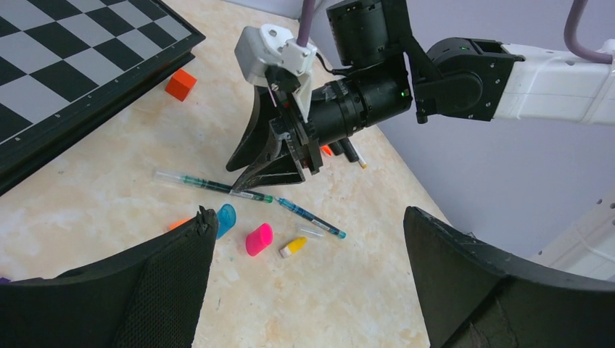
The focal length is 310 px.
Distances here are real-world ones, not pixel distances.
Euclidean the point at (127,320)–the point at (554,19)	0.81 m.
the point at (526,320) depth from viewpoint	0.06 m.
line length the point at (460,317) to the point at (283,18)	0.82 m.
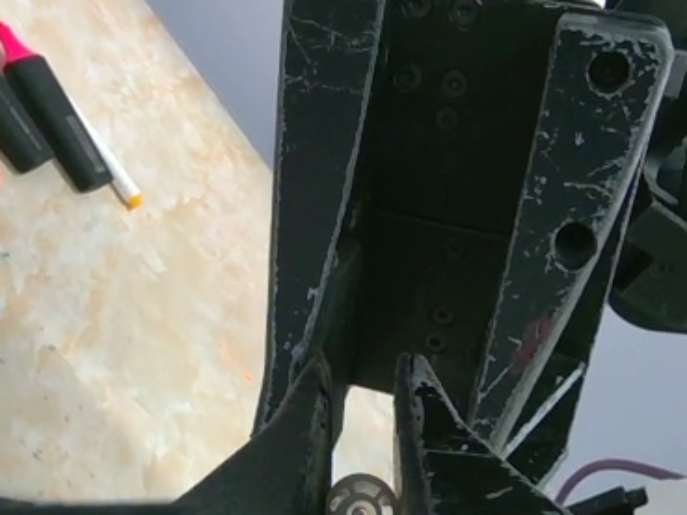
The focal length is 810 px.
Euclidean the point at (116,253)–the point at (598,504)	0.29 m.
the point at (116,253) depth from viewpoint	0.42 m.
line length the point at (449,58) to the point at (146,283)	0.30 m.
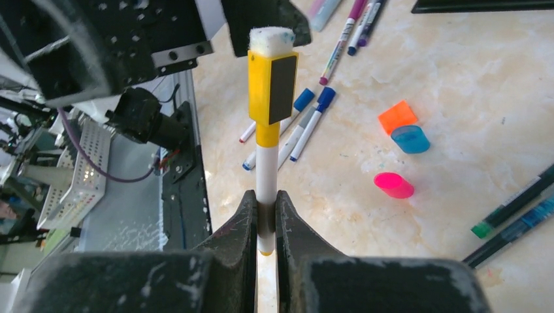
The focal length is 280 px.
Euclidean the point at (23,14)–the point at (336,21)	0.37 m.
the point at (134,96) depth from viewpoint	0.49 m.
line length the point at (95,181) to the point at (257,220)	0.83 m.
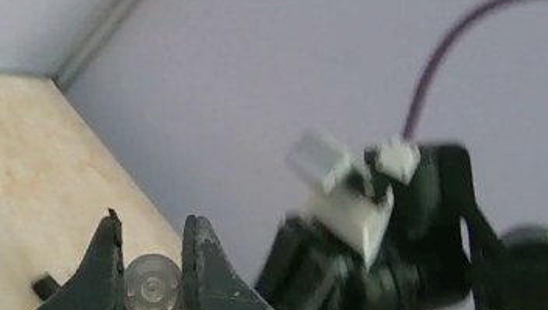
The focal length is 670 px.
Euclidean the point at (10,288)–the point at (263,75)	0.45 m.
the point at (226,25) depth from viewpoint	0.88 m.
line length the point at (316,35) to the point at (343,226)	0.47 m.
